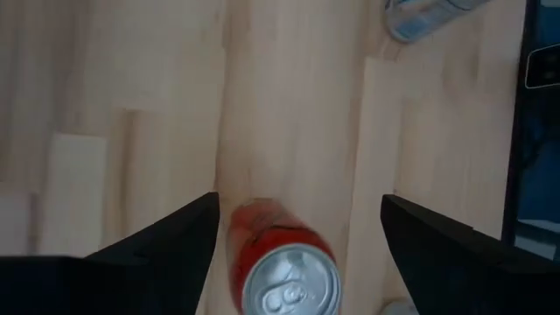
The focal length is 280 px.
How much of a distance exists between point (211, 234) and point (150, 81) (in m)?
0.199

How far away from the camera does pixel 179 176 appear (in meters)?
0.253

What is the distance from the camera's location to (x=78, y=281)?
0.039 meters

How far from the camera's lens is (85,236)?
0.779ft

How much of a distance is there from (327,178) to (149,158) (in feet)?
0.547

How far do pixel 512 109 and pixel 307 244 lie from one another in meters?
0.332

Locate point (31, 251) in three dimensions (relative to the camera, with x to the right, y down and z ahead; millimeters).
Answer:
(-204, 74, 229)

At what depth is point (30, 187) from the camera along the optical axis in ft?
0.746

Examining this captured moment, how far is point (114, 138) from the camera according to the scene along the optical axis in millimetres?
240

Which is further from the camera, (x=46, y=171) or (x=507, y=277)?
(x=46, y=171)

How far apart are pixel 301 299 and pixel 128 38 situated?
244mm

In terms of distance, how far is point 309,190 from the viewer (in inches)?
11.01

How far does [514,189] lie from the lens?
0.337 m

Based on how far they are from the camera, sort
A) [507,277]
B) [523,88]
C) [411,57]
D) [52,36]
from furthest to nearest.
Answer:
1. [523,88]
2. [411,57]
3. [52,36]
4. [507,277]

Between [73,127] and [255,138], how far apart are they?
152mm

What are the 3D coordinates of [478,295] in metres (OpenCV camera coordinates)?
(0.044, 0.030, 0.063)

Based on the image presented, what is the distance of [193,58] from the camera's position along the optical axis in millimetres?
251

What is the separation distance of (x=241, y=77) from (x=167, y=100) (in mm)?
68

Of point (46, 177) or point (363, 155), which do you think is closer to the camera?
point (46, 177)

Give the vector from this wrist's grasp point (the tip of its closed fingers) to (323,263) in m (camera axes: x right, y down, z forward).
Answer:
(0.012, 0.037, 0.043)

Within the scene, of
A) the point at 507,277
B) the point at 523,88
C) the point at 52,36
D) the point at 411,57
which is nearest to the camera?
the point at 507,277

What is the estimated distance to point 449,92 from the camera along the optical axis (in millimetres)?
311

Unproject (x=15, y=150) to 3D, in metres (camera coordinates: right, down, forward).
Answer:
(-0.213, -0.008, 0.224)

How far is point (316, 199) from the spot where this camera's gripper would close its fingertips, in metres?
0.175

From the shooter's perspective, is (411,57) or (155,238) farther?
(411,57)

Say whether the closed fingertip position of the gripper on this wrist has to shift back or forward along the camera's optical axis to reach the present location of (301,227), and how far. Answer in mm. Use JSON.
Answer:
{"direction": "forward", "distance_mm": 56}

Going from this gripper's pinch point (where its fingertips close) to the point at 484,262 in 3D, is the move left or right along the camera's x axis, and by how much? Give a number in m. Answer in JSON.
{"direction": "right", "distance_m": 0.034}
